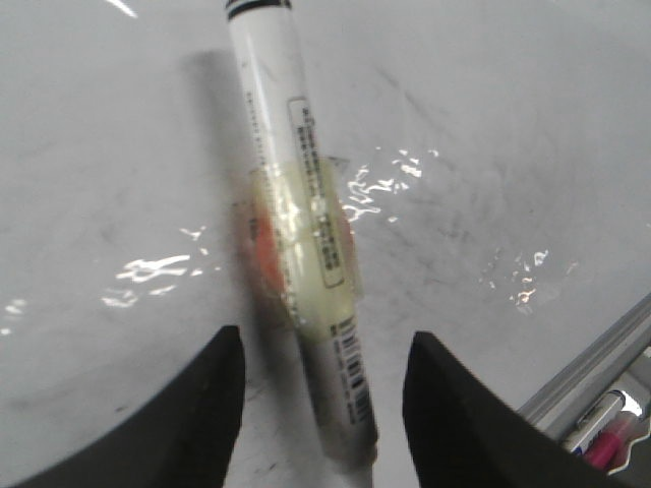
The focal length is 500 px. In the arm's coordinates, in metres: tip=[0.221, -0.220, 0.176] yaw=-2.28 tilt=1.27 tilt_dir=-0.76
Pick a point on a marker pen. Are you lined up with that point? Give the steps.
Marker pen: pixel (296, 234)
Where the gripper would land if lowered straight down: (324, 366)
Error right in the image ≈ -0.012 m
Error up in the image ≈ 0.014 m
Image right, in the arm's axes = (cos(yaw), sin(yaw)) = (cos(-2.28), sin(-2.28)) = (-0.651, -0.759)
Image up, in the arm's axes = (-sin(yaw), cos(yaw)) = (0.759, -0.651)
Move = error right × image right + error up × image up = -0.012 × (-0.651, -0.759) + 0.014 × (0.759, -0.651) = (0.018, 0.000) m
Target = tip + move = (0.221, -0.220) + (0.018, 0.000) = (0.239, -0.220) m
Length of the move = √(0.018² + 0.000²) = 0.018 m
Lined up (within 0.02 m)? 0.018 < 0.02, so yes
